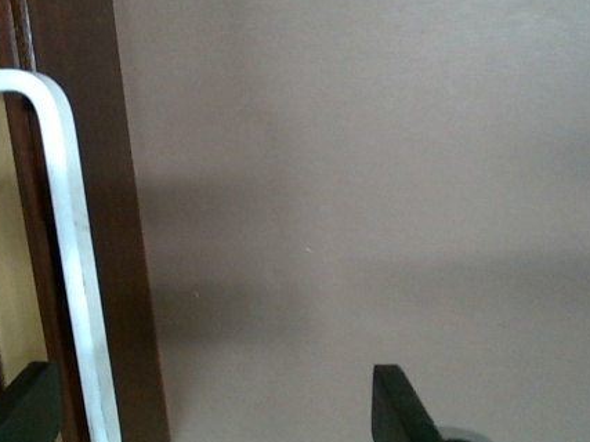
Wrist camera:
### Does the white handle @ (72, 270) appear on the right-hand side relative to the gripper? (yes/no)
No

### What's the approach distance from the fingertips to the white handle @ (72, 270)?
It's 3.0 cm.

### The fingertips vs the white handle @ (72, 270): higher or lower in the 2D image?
The fingertips are lower in the 2D image.

